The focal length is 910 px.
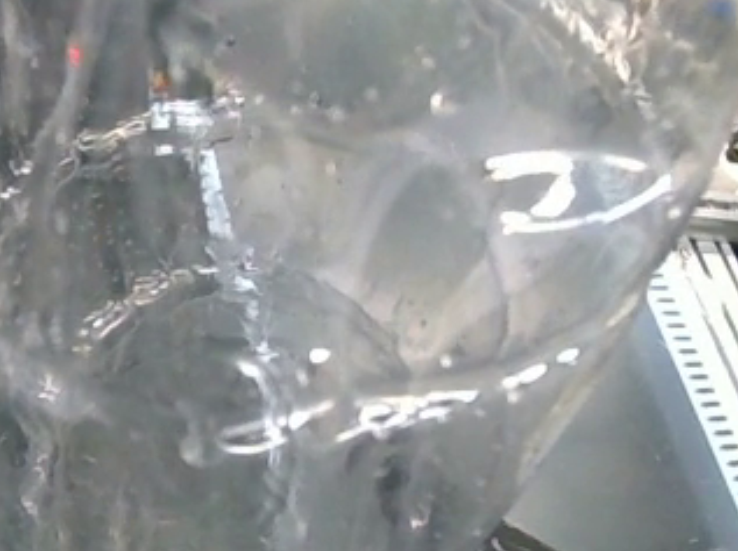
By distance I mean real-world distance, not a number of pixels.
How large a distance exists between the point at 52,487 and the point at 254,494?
0.02m

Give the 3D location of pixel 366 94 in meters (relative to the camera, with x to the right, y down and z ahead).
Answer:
(0.000, -0.013, 0.067)

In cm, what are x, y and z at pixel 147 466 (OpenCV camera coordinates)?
(-1.8, 1.5, 7.1)

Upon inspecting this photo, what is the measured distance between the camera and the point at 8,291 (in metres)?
0.07

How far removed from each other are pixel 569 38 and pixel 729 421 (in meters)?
0.68

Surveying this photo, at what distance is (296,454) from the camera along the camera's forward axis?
0.238ft

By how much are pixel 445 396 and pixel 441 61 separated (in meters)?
0.03

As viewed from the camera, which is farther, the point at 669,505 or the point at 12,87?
the point at 669,505

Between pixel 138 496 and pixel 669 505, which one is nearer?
pixel 138 496

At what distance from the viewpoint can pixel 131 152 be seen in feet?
0.22

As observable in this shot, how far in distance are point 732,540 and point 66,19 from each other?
2.173ft

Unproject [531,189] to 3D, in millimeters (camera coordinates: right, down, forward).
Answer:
(12, -6, 72)

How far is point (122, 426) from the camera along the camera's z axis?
0.07 metres

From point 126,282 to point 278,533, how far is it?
2.5cm

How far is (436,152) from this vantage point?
6.9 cm

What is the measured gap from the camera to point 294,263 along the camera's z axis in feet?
0.23

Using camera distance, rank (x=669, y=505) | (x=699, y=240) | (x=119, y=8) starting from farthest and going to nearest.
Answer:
(x=699, y=240), (x=669, y=505), (x=119, y=8)

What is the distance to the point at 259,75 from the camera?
66 millimetres

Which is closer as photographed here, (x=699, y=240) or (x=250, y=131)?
(x=250, y=131)

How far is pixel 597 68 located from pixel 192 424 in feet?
0.13

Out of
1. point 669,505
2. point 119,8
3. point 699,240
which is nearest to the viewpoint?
point 119,8

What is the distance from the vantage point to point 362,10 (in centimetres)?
6.6

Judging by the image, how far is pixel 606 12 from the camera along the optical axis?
69mm
